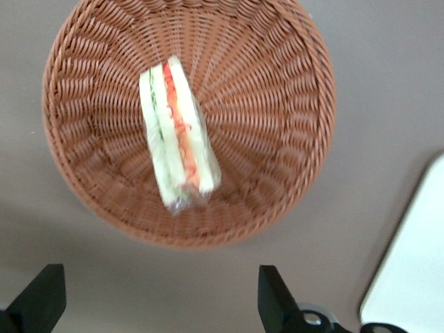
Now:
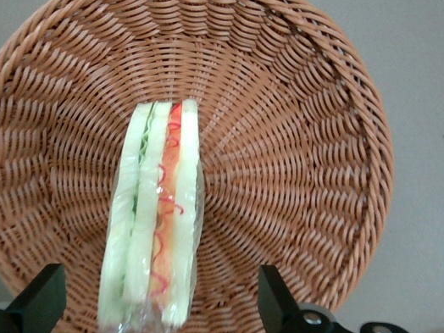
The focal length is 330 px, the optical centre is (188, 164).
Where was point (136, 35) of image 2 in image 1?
[120, 28]
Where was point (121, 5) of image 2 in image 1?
[102, 14]
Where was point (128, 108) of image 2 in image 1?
[135, 80]
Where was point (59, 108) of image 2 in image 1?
[92, 99]
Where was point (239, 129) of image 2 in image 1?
[215, 63]
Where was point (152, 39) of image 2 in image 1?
[132, 26]
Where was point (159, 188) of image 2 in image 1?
[172, 119]
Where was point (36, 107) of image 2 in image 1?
[77, 104]
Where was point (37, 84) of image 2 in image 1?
[72, 88]
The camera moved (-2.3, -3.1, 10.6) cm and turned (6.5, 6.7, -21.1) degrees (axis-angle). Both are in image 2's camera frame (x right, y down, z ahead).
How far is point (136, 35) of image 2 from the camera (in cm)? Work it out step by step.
Match in image 1: (120, 28)
Lens distortion: small
With the camera's turn undone = (120, 28) rotated by (-6.5, -6.7, 21.1) degrees = (130, 45)
Parallax in y = 45 - 35 = 10 px
Pixels from centre = 45 - 164 = -119 px
Depth = (focal length * move down - pixels from centre * move ahead) / parallax = (330 * (-3.1) - (-119) * 10.6) / 10 = (-1023 - (-1261.4)) / 10 = 238.4 / 10 = 23.8 cm
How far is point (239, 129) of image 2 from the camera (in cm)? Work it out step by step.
Match in image 1: (215, 63)
Lens distortion: small
With the camera's turn undone = (215, 63) rotated by (-6.5, -6.7, 21.1) degrees = (204, 112)
Parallax in x = 204 - 239 = -35 px
Pixels from centre = 204 - 188 = 16 px
Depth = (focal length * move right - pixels from centre * move ahead) / parallax = (330 * (-2.3) - 16 * 10.6) / (-35) = (-759 - 169.6) / (-35) = -928.6 / (-35) = 26.5 cm
